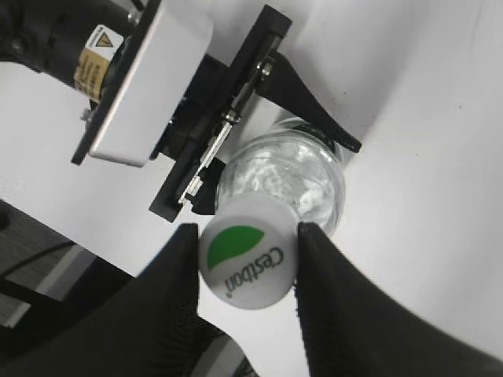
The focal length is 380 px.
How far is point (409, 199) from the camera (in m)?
0.266
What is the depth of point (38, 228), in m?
1.304
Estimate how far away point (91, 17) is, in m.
0.201
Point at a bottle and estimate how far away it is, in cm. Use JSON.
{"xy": [284, 180], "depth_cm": 14.7}
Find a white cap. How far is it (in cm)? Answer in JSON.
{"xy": [248, 257], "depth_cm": 10.7}
